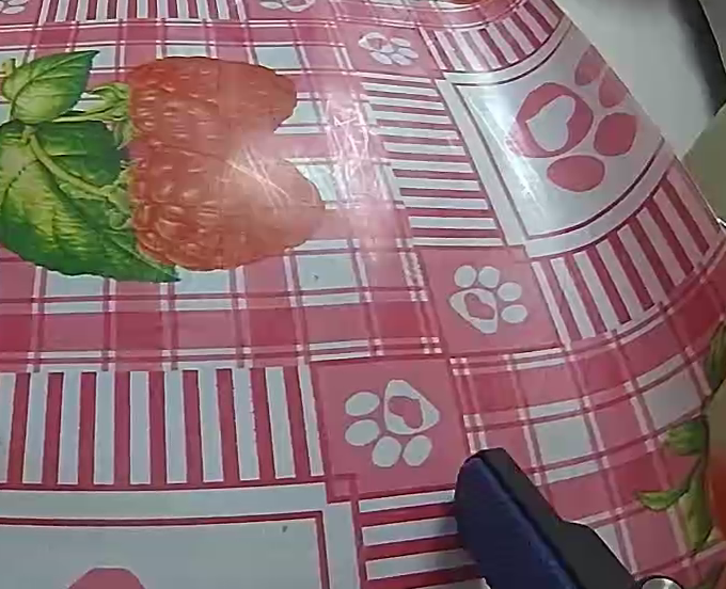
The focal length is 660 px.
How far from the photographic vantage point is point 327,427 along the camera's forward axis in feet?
0.411

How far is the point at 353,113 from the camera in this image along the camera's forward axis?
0.178 meters

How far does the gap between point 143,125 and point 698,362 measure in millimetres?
148

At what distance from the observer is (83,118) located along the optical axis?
0.506 feet

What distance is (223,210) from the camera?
0.149 m

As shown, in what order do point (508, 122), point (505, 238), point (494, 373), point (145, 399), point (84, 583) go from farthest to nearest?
point (508, 122) → point (505, 238) → point (494, 373) → point (145, 399) → point (84, 583)

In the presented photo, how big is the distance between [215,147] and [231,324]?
0.052 metres

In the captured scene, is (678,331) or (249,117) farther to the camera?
(249,117)

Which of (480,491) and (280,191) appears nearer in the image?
(480,491)

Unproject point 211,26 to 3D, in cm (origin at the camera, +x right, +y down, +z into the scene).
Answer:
(-4.4, -8.5, 19.1)

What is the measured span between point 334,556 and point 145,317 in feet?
0.199

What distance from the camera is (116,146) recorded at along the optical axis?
15.1 centimetres

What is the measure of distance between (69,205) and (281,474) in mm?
78

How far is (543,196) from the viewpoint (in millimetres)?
173

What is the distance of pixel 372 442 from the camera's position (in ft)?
0.412

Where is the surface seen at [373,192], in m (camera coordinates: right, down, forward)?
(0.003, -0.025, 0.162)

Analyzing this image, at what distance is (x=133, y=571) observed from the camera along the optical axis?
0.101 meters

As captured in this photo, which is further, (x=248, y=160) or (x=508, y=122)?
(x=508, y=122)

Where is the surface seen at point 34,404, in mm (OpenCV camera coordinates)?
(-61, 22, 112)

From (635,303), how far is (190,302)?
0.104 meters

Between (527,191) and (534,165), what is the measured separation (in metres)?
0.010

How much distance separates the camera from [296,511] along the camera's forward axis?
115 mm

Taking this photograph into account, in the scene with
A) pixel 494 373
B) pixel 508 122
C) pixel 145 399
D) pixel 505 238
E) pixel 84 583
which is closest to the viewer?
pixel 84 583
